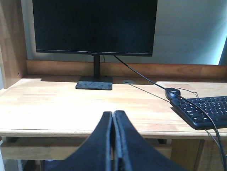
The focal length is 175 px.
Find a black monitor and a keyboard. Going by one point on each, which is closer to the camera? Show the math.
Black monitor: at (94, 26), depth ≈ 77.3 cm
Keyboard: at (212, 107), depth ≈ 62.5 cm
Compare the depths: 62.5 < 77.3
Answer: keyboard
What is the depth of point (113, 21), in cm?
76.6
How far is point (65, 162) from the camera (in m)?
0.066
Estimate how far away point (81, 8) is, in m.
0.749
